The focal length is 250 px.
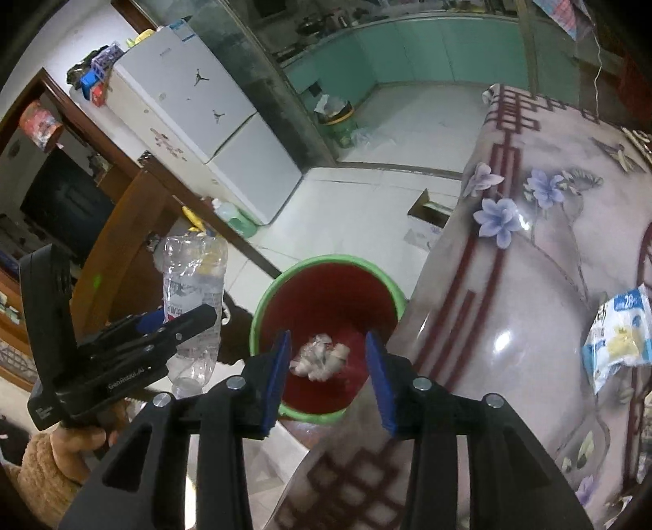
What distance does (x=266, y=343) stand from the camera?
398mm

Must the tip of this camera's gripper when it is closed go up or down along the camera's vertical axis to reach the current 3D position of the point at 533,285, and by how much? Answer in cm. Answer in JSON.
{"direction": "up", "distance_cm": 2.7}

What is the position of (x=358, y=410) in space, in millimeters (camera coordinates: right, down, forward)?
(29, 122, 201)

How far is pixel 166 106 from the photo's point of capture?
82.7cm

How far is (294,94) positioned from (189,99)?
1.988 ft

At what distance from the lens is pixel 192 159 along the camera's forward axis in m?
1.159

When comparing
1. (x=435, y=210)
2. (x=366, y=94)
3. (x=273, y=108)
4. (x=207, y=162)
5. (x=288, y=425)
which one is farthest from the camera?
(x=366, y=94)

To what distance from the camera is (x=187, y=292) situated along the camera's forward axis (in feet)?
0.558

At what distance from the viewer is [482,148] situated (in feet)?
0.881

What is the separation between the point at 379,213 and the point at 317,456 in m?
1.207

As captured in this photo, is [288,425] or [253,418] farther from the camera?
[288,425]

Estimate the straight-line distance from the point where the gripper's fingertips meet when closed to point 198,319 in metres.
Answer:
0.104

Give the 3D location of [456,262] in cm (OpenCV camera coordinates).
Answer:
(12.4, -1.2, 21.8)

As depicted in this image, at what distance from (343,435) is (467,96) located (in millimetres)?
2359

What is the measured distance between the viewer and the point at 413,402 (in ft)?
0.227

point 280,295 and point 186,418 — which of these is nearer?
point 186,418

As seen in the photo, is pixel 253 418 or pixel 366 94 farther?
pixel 366 94

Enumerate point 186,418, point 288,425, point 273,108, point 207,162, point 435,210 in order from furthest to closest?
point 273,108
point 207,162
point 435,210
point 288,425
point 186,418

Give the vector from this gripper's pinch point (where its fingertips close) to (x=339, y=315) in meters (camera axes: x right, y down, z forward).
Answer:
(0.025, 0.047, 0.387)

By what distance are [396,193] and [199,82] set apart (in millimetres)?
1249

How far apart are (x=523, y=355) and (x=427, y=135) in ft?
5.491

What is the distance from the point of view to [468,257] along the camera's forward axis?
215 millimetres

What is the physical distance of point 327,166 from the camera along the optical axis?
1669mm

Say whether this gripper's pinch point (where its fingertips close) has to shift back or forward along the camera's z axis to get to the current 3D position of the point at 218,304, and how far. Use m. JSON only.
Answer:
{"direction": "forward", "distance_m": 0.058}

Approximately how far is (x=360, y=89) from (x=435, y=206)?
175.2cm

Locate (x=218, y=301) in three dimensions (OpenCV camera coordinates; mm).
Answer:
(-87, 21, 187)

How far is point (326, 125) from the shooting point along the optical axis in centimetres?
152.1
